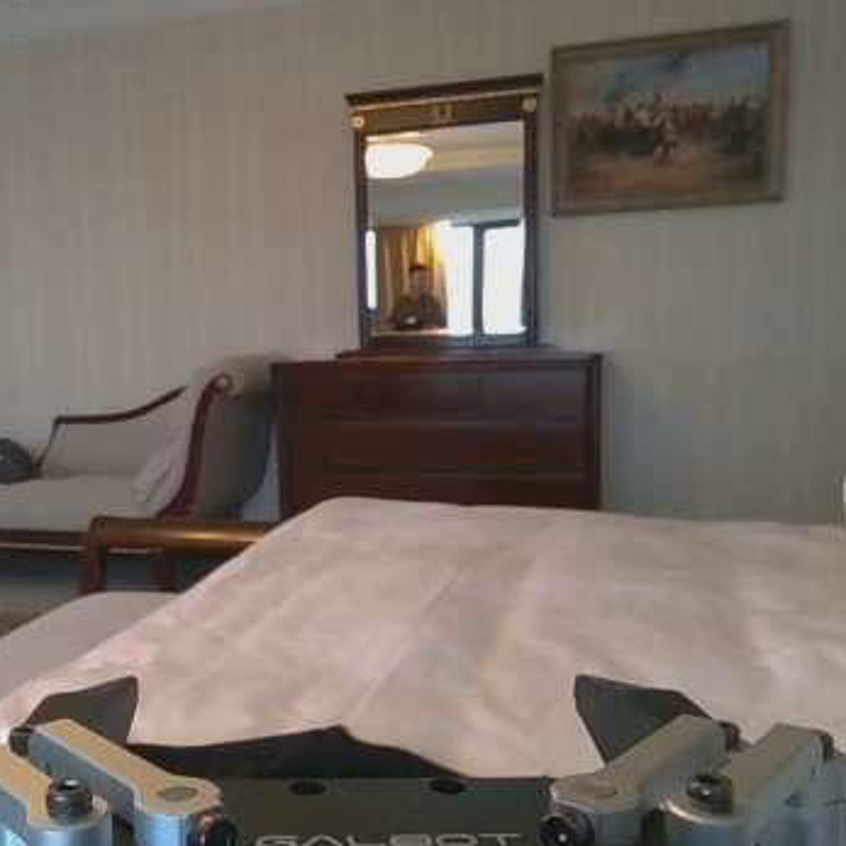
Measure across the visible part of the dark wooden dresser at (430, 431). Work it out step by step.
Real span: about 107.1 cm
Opposite edges: (278, 435), (597, 427)
Apparent span = sqrt((597 - 278)^2 + (435 - 427)^2) = 319 px
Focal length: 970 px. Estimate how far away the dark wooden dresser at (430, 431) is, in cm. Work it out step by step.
Depth = focal length * real span / apparent span = 970 * 107.1 / 319 = 325.7 cm
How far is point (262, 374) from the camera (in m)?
3.330
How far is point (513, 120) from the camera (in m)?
3.376
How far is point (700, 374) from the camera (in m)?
3.352
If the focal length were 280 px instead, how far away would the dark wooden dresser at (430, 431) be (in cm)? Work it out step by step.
Depth = focal length * real span / apparent span = 280 * 107.1 / 319 = 94.0 cm
